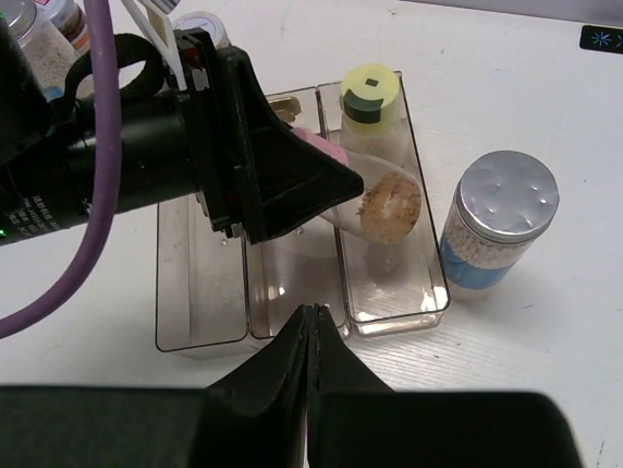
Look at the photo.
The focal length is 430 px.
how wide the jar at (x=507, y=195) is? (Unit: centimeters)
Looks like 5.7 cm.
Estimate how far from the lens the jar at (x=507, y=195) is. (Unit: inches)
Around 9.8 in.
